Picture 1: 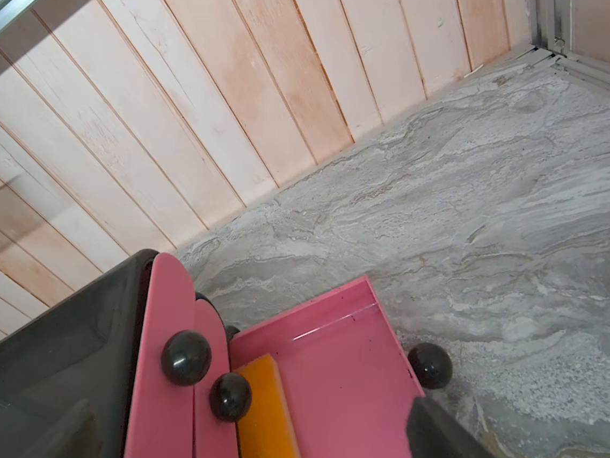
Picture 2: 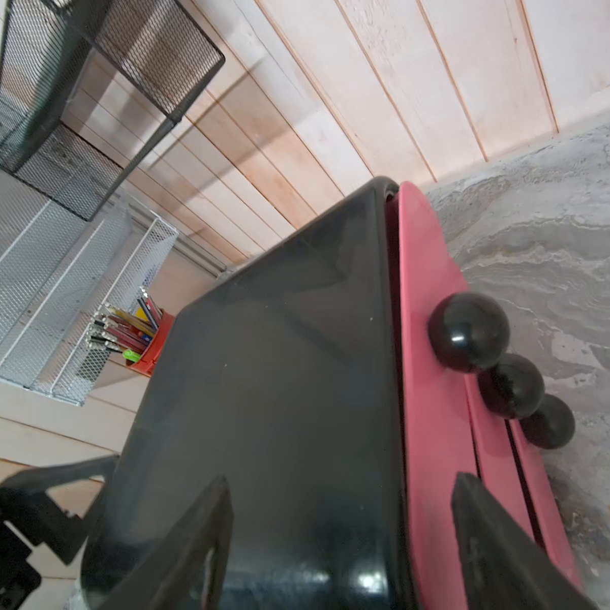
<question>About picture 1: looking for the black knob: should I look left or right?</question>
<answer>left</answer>
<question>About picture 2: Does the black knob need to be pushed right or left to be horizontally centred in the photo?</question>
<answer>left</answer>
